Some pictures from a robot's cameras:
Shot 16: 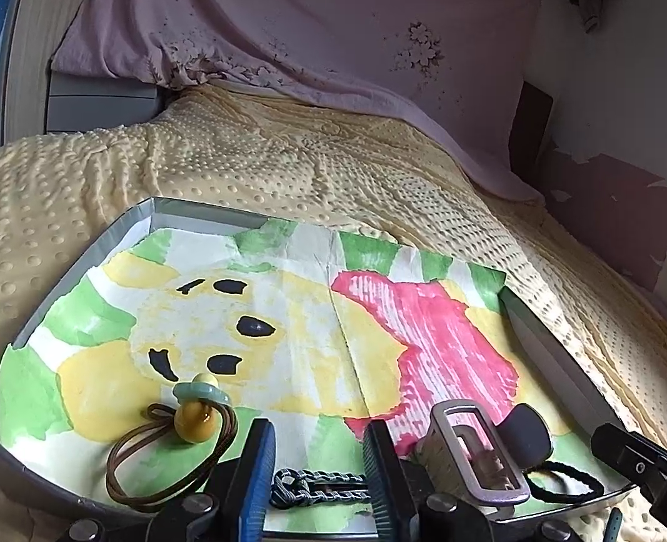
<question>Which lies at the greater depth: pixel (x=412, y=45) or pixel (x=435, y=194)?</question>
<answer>In terms of distance to the camera, between pixel (x=412, y=45) and pixel (x=435, y=194) the larger belongs to pixel (x=412, y=45).</answer>
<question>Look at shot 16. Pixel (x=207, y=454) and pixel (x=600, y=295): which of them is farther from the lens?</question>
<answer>Of the two, pixel (x=207, y=454) and pixel (x=600, y=295), the farther is pixel (x=600, y=295).</answer>
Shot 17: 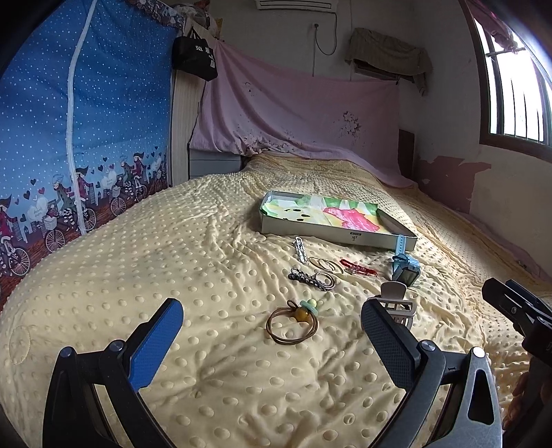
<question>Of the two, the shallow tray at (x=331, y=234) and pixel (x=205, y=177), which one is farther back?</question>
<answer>Between the shallow tray at (x=331, y=234) and pixel (x=205, y=177), the greater distance from the camera belongs to pixel (x=205, y=177).</answer>
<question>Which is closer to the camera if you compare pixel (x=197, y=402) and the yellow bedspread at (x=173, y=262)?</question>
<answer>Of pixel (x=197, y=402) and the yellow bedspread at (x=173, y=262), nearest the camera position is pixel (x=197, y=402).</answer>
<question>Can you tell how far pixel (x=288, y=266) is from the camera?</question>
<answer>The camera sees pixel (x=288, y=266) at a depth of 11.8 in.</answer>
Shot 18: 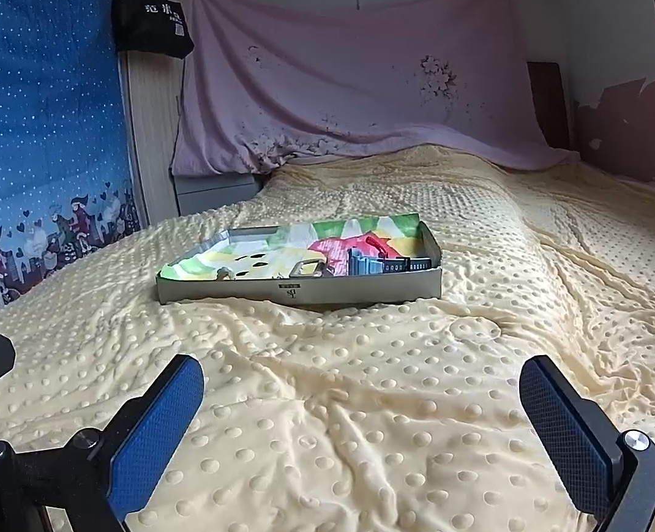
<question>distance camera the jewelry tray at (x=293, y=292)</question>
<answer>The jewelry tray at (x=293, y=292) has a depth from the camera of 16.1 in.</answer>
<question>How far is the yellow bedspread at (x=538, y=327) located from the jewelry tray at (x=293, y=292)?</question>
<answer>Going straight from the yellow bedspread at (x=538, y=327) to the jewelry tray at (x=293, y=292) covers 10.1 in.</answer>
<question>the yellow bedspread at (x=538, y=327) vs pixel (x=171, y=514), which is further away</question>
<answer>Of the yellow bedspread at (x=538, y=327) and pixel (x=171, y=514), the one with the larger depth is the yellow bedspread at (x=538, y=327).</answer>
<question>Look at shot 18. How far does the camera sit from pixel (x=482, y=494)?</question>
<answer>Seen from the camera, pixel (x=482, y=494) lies at a depth of 6.2 in.</answer>
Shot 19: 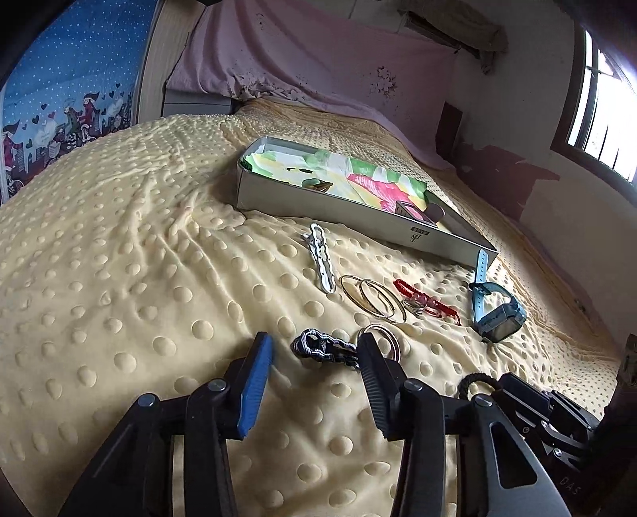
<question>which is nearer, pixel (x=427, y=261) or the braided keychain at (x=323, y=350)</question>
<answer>Of pixel (x=427, y=261) and the braided keychain at (x=323, y=350), nearest the camera position is the braided keychain at (x=323, y=350).</answer>
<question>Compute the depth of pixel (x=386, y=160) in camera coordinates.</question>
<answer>As far as I can tell, pixel (x=386, y=160) is 26.6 in from the camera.</answer>
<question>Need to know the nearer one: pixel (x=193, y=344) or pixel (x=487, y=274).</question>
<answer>Comparing pixel (x=193, y=344) with pixel (x=487, y=274), the nearer to the camera is pixel (x=193, y=344).</answer>
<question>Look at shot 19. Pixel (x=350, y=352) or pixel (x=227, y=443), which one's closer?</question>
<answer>Out of pixel (x=227, y=443) and pixel (x=350, y=352), closest to the camera is pixel (x=227, y=443).</answer>
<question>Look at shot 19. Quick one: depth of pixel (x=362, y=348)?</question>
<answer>Seen from the camera, pixel (x=362, y=348) lies at a depth of 4.3 in.</answer>
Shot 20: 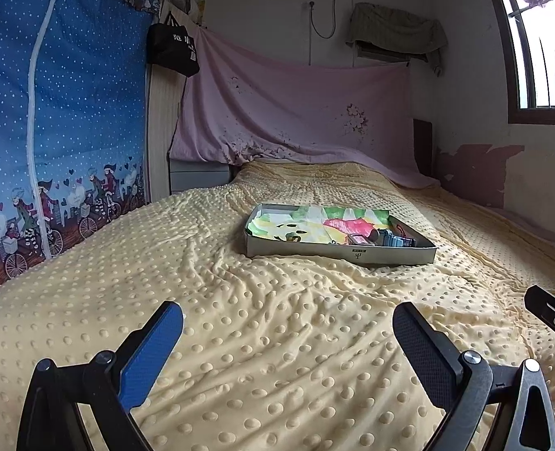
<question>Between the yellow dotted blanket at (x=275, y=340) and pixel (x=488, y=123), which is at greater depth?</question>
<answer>Of the yellow dotted blanket at (x=275, y=340) and pixel (x=488, y=123), the one farther from the camera is pixel (x=488, y=123).</answer>
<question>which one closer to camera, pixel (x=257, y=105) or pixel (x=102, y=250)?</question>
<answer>Pixel (x=257, y=105) and pixel (x=102, y=250) differ in depth, and the closer of them is pixel (x=102, y=250).</answer>
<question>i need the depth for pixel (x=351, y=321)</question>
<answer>Looking through the camera, pixel (x=351, y=321) is about 10.0 in away.</answer>
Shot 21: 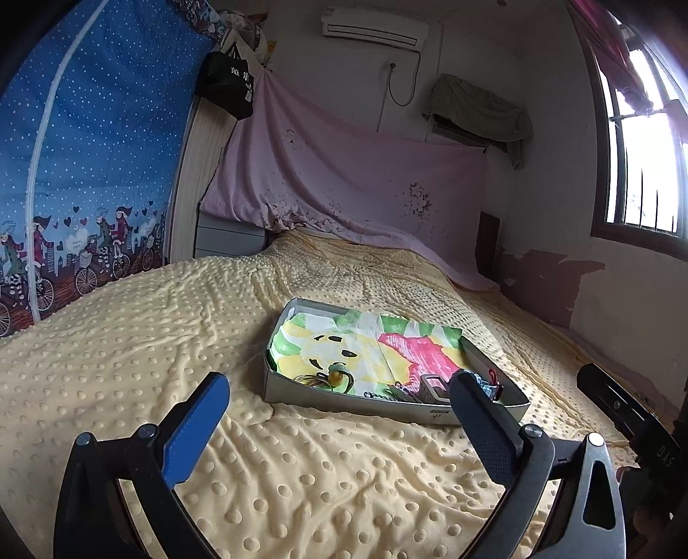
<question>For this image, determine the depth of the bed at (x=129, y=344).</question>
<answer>The camera sees the bed at (x=129, y=344) at a depth of 9.2 in.</answer>
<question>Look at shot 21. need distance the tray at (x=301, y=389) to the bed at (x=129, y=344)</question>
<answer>From the tray at (x=301, y=389) to the bed at (x=129, y=344) it is 8.3 in.</answer>
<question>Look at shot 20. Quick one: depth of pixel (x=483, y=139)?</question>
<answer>As far as I can tell, pixel (x=483, y=139) is 41.4 in from the camera.</answer>
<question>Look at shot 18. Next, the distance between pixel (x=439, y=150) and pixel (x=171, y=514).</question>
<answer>The distance separating pixel (x=439, y=150) and pixel (x=171, y=514) is roughly 53.4 in.</answer>
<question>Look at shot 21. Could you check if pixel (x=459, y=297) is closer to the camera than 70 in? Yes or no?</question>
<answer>yes</answer>
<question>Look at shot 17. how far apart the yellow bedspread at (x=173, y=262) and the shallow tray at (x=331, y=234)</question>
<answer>distance from the yellow bedspread at (x=173, y=262) to the shallow tray at (x=331, y=234) is roughly 11.0 in</answer>
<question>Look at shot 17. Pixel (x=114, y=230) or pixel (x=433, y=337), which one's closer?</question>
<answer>Measured from the camera, the closer of pixel (x=433, y=337) and pixel (x=114, y=230) is pixel (x=433, y=337).</answer>
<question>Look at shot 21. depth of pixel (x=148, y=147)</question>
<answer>The range from the camera to pixel (x=148, y=147) is 26.3 in.</answer>
